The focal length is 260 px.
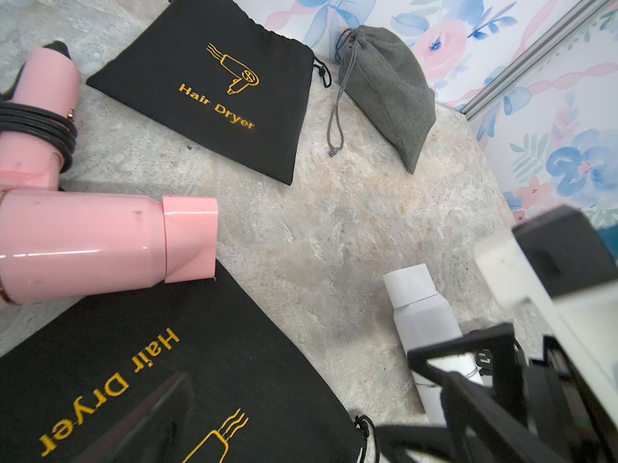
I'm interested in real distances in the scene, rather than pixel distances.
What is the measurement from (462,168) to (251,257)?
522mm

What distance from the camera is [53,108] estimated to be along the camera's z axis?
0.206m

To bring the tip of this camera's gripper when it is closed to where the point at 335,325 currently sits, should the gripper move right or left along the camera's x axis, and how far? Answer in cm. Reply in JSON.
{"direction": "right", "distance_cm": 2.6}

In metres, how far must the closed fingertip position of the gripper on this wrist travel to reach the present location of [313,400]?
0.169

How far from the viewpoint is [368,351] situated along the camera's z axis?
0.945ft

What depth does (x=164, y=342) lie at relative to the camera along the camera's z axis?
0.688 ft

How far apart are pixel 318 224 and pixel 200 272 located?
6.02 inches

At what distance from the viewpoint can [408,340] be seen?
0.273 m

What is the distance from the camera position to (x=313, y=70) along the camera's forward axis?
41.5 centimetres

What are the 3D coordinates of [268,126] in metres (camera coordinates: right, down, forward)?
(-0.052, -0.128, 0.341)

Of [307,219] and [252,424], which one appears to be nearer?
[252,424]

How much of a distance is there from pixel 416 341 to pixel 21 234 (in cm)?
31.5

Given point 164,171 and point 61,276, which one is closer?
point 61,276

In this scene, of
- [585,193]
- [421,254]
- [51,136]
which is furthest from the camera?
[585,193]

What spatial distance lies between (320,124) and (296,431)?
36.7 centimetres

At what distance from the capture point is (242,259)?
26.6 centimetres

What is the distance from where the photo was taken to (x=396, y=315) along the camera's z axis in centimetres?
28.3

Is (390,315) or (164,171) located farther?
(390,315)

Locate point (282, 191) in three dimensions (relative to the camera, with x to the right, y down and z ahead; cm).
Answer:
(-3.2, -4.5, 32.2)

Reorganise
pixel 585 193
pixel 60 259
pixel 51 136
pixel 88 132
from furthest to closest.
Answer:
pixel 585 193, pixel 88 132, pixel 51 136, pixel 60 259

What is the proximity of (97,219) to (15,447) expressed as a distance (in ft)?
0.441

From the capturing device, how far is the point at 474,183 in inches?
22.25

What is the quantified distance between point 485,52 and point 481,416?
76.2 centimetres

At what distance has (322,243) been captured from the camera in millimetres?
319

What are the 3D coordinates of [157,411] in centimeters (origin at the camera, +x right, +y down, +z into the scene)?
(-4.3, 4.8, 7.5)

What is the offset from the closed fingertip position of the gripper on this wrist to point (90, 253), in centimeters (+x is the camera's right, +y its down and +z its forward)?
(-13.6, -3.9, 6.8)

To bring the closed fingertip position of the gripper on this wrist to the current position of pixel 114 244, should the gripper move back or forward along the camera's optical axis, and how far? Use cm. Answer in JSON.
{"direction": "forward", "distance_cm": 7.4}
